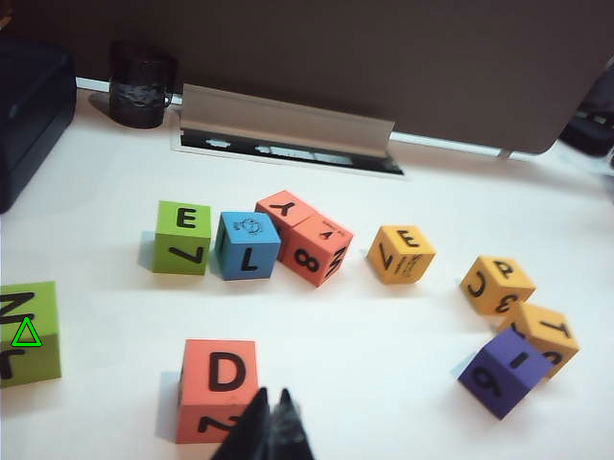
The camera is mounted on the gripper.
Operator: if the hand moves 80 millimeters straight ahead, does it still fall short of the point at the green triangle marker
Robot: yes
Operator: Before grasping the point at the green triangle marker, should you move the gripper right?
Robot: no
